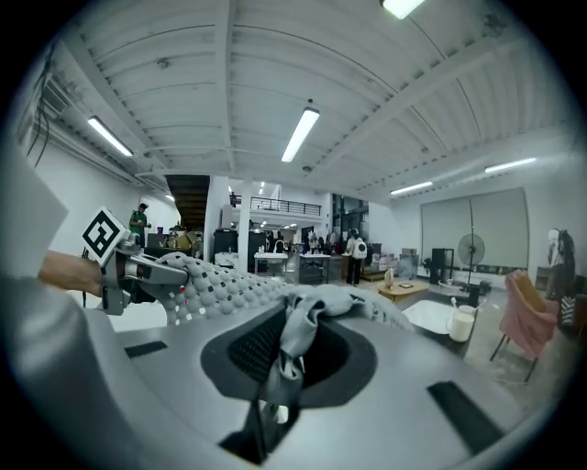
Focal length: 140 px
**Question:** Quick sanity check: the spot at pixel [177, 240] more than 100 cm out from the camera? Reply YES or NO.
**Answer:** YES

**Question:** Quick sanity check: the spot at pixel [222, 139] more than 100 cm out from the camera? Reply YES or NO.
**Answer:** YES

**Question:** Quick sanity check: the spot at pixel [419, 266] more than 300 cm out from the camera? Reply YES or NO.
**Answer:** YES

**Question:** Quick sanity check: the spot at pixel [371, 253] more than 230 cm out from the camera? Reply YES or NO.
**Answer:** YES

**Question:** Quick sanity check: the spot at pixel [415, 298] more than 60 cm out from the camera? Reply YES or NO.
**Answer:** YES

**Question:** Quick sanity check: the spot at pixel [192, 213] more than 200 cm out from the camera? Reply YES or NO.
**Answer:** YES

